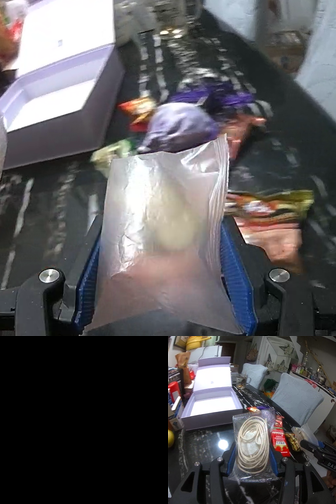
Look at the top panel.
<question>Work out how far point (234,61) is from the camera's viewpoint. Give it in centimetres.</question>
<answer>Roughly 41.0cm.</answer>
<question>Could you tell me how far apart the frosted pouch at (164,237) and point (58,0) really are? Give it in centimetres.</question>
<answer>Roughly 61.2cm.</answer>
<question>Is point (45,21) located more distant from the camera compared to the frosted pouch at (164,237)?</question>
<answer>Yes.</answer>
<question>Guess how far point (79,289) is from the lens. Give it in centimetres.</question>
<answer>Roughly 7.4cm.</answer>
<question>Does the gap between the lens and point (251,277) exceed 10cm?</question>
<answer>No.</answer>
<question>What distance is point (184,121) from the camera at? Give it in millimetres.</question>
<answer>Roughly 268mm.</answer>
